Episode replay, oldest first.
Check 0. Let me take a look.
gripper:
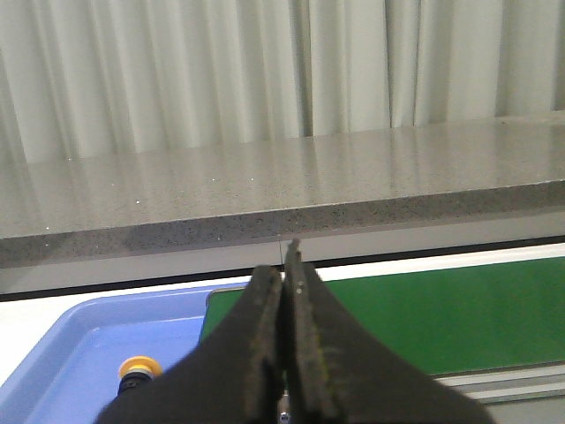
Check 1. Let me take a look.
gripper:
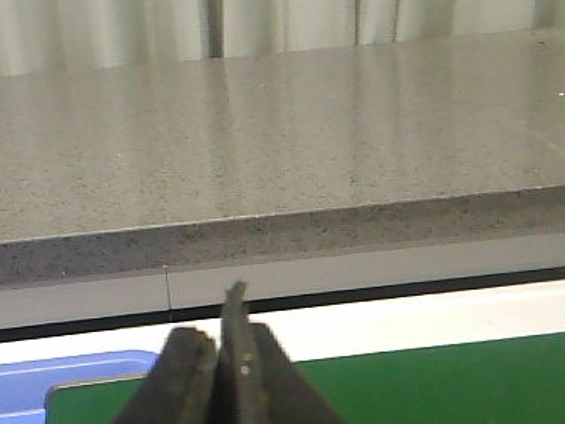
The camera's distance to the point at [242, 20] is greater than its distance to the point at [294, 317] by 59.0 cm.
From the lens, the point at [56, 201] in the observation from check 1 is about 67.0 cm away.
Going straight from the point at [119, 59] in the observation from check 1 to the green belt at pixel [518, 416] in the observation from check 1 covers 96.1 cm.
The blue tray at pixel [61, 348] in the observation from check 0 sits 47.3 cm from the camera.
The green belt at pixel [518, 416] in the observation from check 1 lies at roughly 42.3 cm from the camera.
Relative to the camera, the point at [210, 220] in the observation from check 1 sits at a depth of 61.6 cm.
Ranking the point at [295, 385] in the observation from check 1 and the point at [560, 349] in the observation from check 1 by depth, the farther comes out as the point at [560, 349] in the observation from check 1.
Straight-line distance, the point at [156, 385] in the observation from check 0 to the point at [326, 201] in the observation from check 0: 56.2 cm.
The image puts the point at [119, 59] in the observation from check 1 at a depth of 121.6 cm.
